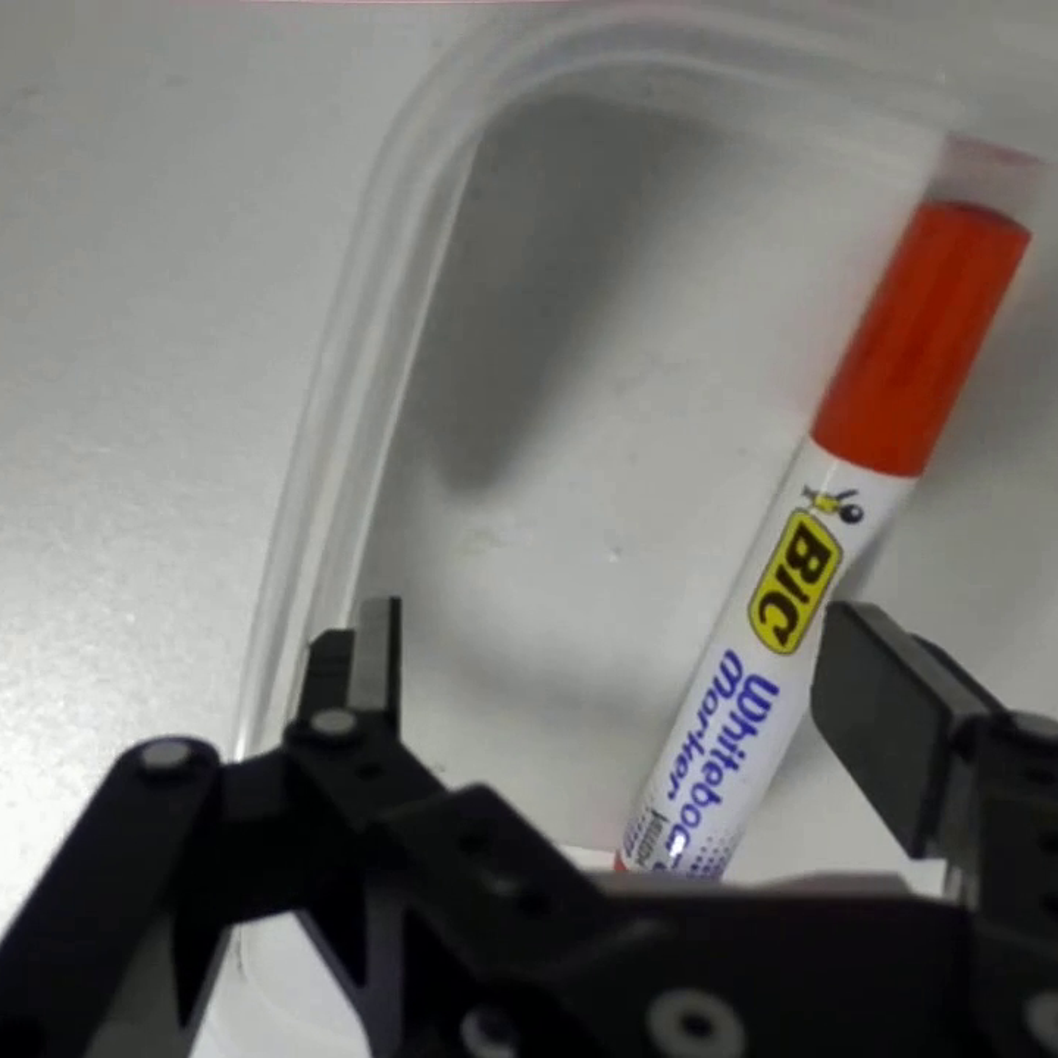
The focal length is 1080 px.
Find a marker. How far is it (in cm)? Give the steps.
Position in the image: (861, 457)
Edges: (660, 870), (983, 207)
Apparent span = √((983 − 660)² + (870 − 207)²) = 737 px
True span ≈ 12.2 cm
Depth = focal length × true span / apparent span = 1080 × 12.2 / 737 = 17.9 cm
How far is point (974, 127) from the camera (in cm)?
15.2
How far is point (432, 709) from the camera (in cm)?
20.3
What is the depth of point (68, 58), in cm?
14.8
